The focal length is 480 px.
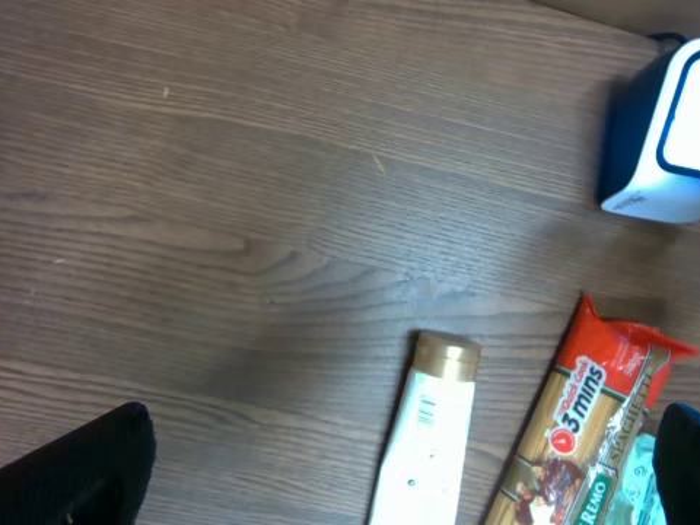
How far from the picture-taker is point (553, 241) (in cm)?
38.6

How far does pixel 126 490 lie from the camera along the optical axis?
9.1cm

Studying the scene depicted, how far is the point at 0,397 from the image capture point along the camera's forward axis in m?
0.37

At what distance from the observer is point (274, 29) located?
1.272ft

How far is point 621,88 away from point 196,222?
14.89 inches

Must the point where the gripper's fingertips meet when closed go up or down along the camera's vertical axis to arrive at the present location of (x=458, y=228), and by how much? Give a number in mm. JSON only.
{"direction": "up", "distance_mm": 62}

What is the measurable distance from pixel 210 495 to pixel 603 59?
0.48 meters

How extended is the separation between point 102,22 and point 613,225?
1.458 ft

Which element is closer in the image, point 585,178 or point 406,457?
point 406,457

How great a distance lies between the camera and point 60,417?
0.37m

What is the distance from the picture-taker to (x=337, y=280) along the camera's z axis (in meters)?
0.38

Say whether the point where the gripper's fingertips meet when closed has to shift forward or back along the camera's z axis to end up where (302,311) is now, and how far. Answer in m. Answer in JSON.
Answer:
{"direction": "forward", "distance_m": 0.283}

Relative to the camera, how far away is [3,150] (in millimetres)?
377

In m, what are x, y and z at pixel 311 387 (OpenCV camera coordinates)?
(-0.029, 0.098, 0.375)

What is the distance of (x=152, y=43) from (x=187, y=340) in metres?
0.23

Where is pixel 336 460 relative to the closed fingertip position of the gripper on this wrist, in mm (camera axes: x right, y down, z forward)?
(-19, 121, 278)

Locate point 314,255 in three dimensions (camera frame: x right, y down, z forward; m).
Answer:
(-0.027, -0.005, 0.380)

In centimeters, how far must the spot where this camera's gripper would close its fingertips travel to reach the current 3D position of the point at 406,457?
27.6

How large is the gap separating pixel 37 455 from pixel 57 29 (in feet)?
1.34

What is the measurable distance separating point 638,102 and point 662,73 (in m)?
0.03

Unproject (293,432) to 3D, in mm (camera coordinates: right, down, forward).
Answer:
(-43, 132, 373)

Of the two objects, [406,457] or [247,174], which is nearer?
[406,457]

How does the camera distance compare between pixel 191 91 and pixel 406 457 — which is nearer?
pixel 406 457

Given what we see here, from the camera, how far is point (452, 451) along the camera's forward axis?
339mm

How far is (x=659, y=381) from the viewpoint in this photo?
343 mm
